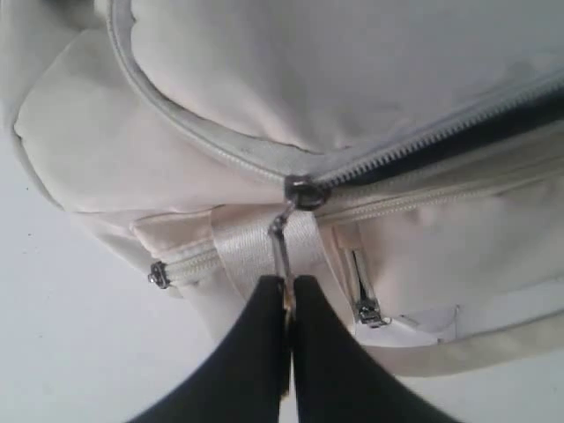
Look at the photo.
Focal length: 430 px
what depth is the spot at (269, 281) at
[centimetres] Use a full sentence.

From the lens, the spot at (269, 281) is about 11.2 centimetres away.

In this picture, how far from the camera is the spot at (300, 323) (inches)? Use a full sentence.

In camera coordinates, the spot at (300, 323) has a depth of 3.6 inches.

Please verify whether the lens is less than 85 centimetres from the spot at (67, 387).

yes

